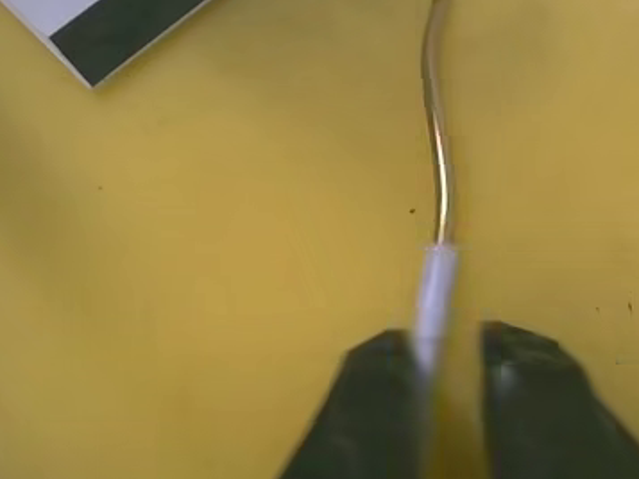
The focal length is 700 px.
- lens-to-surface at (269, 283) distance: 114 millimetres
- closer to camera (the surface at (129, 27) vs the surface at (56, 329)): The surface at (56, 329)
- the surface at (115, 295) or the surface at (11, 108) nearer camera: The surface at (115, 295)
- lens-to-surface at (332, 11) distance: 137 millimetres
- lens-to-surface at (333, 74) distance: 130 millimetres
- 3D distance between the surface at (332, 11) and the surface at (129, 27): 39 millimetres
